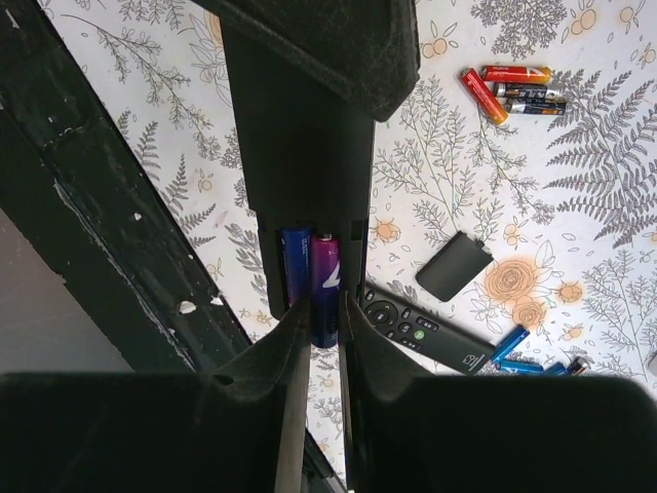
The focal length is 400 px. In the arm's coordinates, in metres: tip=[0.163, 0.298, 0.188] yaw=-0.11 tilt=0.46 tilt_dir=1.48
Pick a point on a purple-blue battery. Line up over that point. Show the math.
Purple-blue battery: at (324, 254)
Spot straight below the gripper: (325, 302)
Error right in the image ≈ 0.000 m
Error up in the image ≈ 0.023 m
Image right, in the arm's axes = (cos(yaw), sin(yaw)) = (cos(-0.11), sin(-0.11)) = (0.994, -0.110)
Image up, in the arm's axes = (-sin(yaw), cos(yaw)) = (0.110, 0.994)
Move = error right · image right + error up · image up = 0.000 · (0.994, -0.110) + 0.023 · (0.110, 0.994) = (0.003, 0.023) m
New position = tip + move = (0.163, 0.298) + (0.003, 0.023) = (0.166, 0.321) m
Distance to move = √(0.003² + 0.023²) = 0.023 m
Lined up before the move (within 0.02 m)? 0.023 ≥ 0.02, so no
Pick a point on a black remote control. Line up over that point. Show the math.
Black remote control: at (432, 336)
Spot straight below the gripper: (325, 302)
Error right in the image ≈ 0.090 m
Error up in the image ≈ -0.132 m
Image right, in the arm's axes = (cos(yaw), sin(yaw)) = (cos(-0.11), sin(-0.11)) = (0.994, -0.110)
Image up, in the arm's axes = (-sin(yaw), cos(yaw)) = (0.110, 0.994)
Move = error right · image right + error up · image up = 0.090 · (0.994, -0.110) + (-0.132) · (0.110, 0.994) = (0.075, -0.141) m
New position = tip + move = (0.163, 0.298) + (0.075, -0.141) = (0.238, 0.157) m
Distance to move = √(0.075² + (-0.141)²) = 0.160 m
Lined up before the move (within 0.02 m)? 0.160 ≥ 0.02, so no
